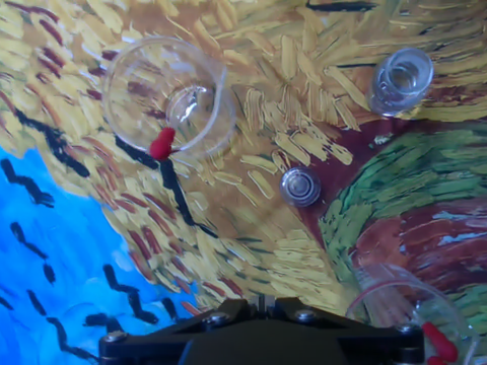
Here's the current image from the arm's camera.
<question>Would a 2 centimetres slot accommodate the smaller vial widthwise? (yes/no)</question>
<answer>No.</answer>
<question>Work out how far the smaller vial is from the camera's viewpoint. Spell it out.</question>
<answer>Forty-two centimetres.</answer>
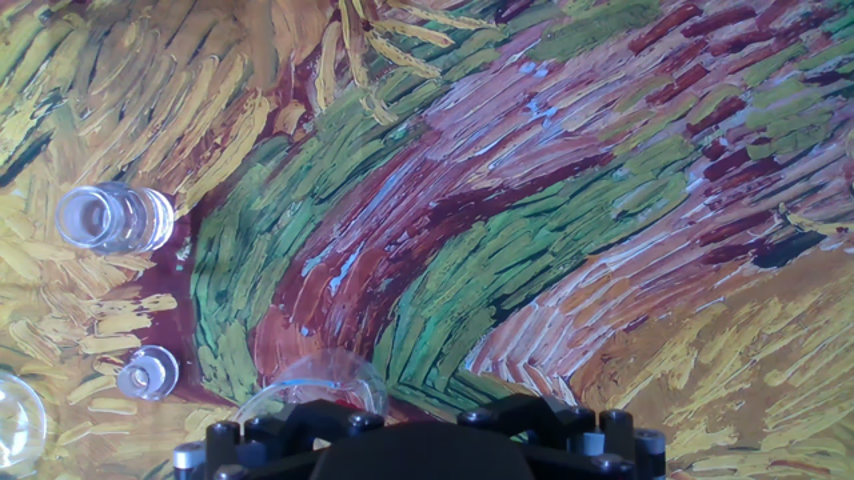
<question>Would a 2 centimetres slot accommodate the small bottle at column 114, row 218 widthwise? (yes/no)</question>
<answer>No.</answer>
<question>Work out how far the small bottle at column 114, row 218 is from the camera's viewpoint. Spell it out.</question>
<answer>Thirty-five centimetres.</answer>
